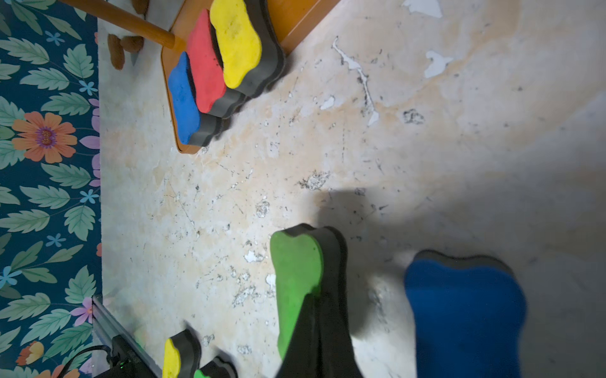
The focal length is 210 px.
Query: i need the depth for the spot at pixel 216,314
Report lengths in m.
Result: 0.204
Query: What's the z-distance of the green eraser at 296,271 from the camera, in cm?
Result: 9.9
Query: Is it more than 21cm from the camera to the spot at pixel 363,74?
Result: No.
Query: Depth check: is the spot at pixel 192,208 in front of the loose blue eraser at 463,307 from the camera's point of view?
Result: No.
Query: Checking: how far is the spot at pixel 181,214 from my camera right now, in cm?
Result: 24.5
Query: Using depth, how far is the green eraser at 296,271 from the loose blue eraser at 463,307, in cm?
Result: 6.6
